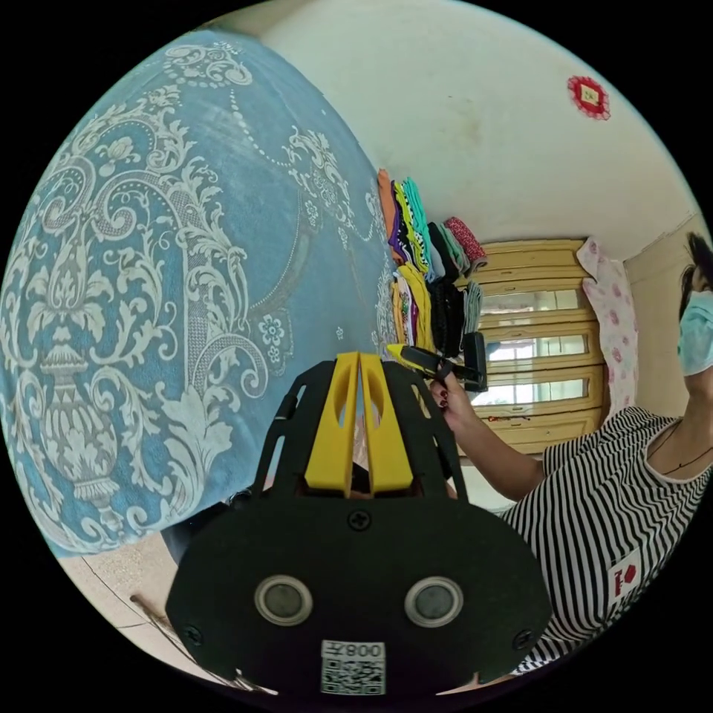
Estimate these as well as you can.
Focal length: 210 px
**Given the surface at column 238, row 258 and the surface at column 339, row 206, return the one closer to the camera. Return JSON.**
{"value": "surface at column 238, row 258"}

**Given the surface at column 400, row 254 and the surface at column 502, row 407, return the one closer to the camera. Return JSON.**
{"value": "surface at column 400, row 254"}

**Given the surface at column 190, row 277 and the surface at column 199, row 503, return the one closer to the camera. Return JSON.**
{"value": "surface at column 199, row 503"}

**Estimate the camera's range to the surface at column 192, row 353. (in centimetres) Return JSON.**
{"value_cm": 18.7}

